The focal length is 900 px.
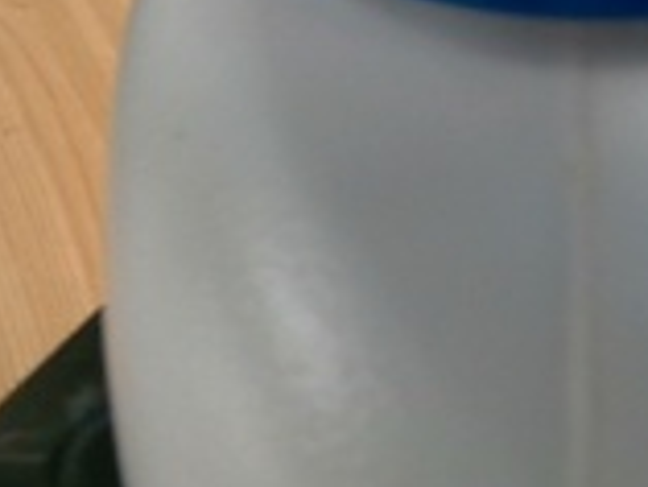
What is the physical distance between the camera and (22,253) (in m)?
0.317

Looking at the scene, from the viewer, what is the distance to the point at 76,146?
0.349 meters

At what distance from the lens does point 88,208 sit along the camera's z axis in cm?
32.8

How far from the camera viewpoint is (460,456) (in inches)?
2.04

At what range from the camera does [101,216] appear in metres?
0.324

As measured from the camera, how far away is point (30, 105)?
0.367 metres

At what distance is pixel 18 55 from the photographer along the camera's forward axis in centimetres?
38.8
